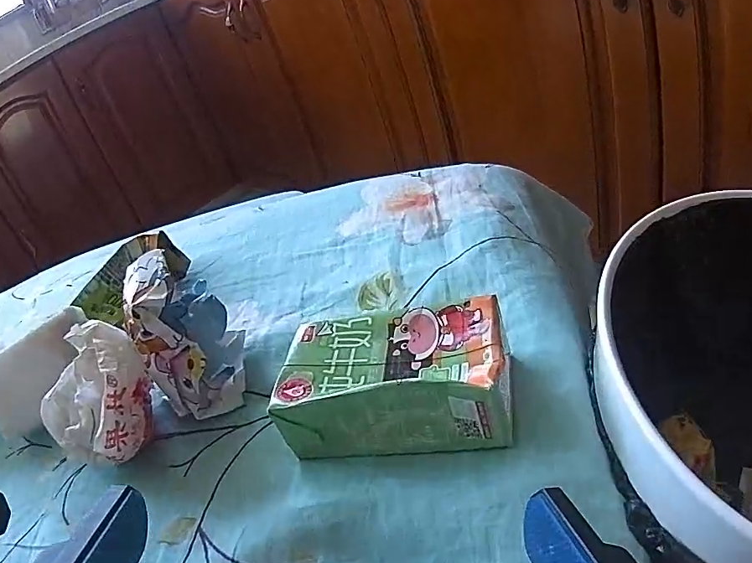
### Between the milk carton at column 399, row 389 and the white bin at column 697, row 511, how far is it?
10.3 cm

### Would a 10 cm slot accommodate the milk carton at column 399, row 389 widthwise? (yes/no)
Yes

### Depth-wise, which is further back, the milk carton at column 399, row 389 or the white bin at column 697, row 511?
The milk carton

